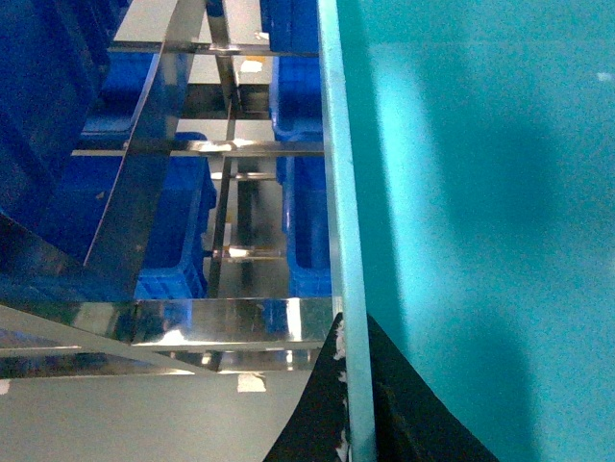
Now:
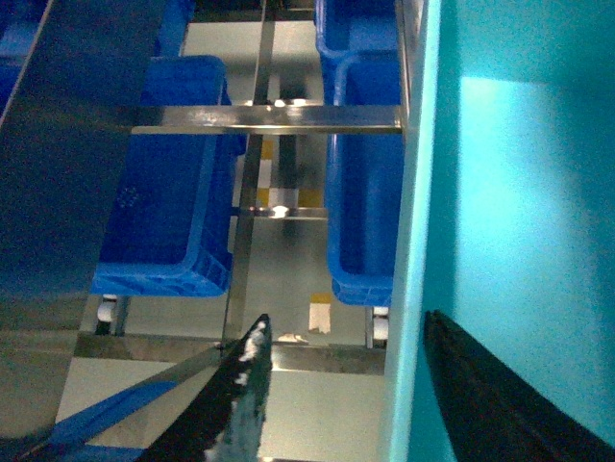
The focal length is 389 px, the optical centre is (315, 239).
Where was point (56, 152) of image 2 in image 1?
[148, 150]
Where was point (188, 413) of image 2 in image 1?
on the gripper
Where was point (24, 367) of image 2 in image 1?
[132, 255]
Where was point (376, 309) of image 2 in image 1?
hidden
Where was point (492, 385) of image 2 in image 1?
on the gripper
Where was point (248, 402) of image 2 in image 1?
on the gripper
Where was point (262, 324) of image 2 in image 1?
on the gripper
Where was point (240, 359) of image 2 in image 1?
on the gripper
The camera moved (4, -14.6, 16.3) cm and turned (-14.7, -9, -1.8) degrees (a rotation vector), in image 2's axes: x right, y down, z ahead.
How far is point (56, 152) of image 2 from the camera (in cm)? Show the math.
Match in image 1: (148, 150)
Lens distortion: small
Corrected for the turn = (148, 150) rotated by (14.7, 9, 1.8) degrees = (209, 39)
Parallax in x = 209 - 56 = 153 px
Pixels from centre = 209 - 315 = -106 px
Depth = (focal length * move right - pixels from centre * move ahead) / parallax = (389 * 4 - (-106) * 16.3) / 153 = (1556 - (-1727.8)) / 153 = 3283.8 / 153 = 21.5 cm
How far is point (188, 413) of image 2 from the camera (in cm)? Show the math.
Match in image 1: it moves with the camera, so can't triangulate
Estimated depth ~ 6.7 cm
